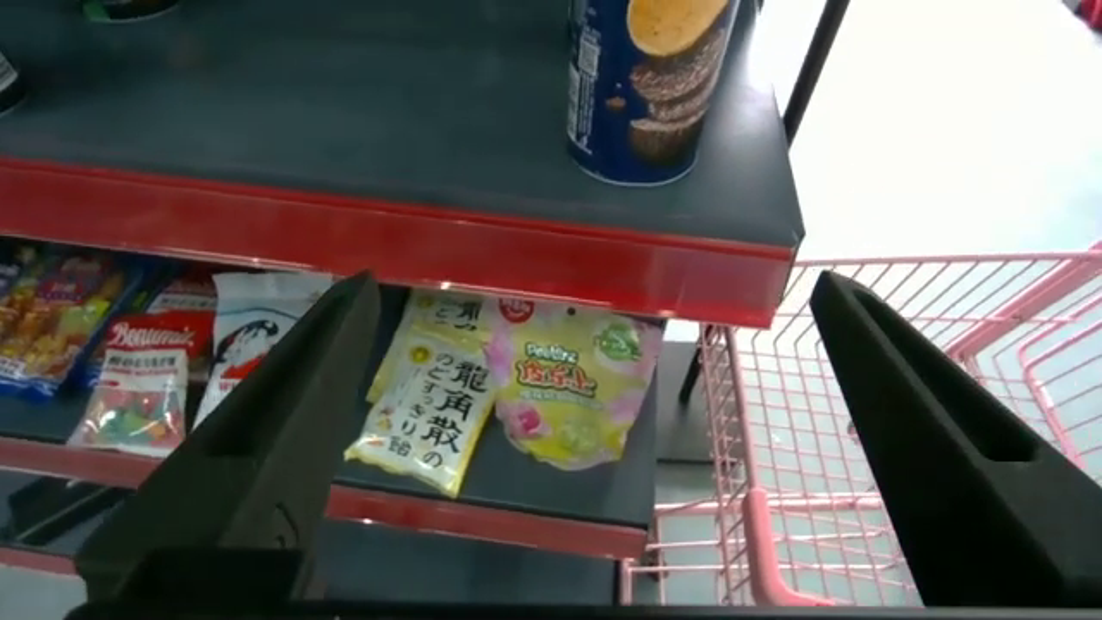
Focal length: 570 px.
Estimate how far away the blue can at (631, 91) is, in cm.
24.1
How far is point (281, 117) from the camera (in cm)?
29.7
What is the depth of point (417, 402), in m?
0.632
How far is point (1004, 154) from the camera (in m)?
1.994
